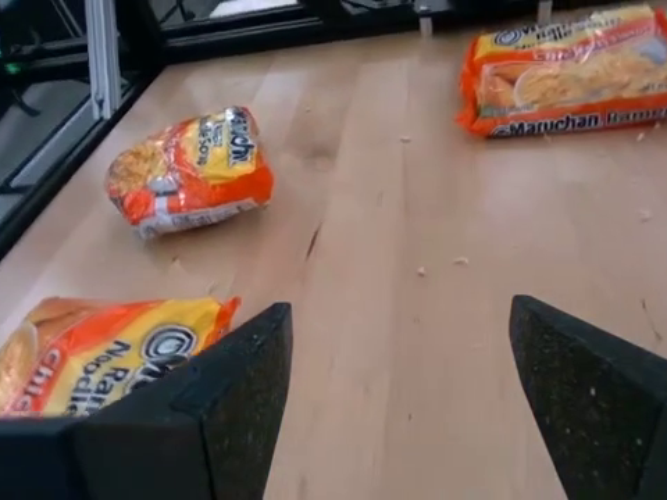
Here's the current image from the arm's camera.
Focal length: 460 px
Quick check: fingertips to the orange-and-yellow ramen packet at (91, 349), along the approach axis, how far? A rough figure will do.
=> 63 mm.
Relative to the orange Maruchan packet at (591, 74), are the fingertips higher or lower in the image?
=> Lower.
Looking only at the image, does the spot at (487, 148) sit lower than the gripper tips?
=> No.
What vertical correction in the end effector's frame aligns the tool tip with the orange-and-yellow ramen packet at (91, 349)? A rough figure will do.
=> Down by 48 mm.
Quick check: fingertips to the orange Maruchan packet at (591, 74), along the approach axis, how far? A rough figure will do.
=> 206 mm.
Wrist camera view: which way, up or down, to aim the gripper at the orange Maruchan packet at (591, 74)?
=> Up.
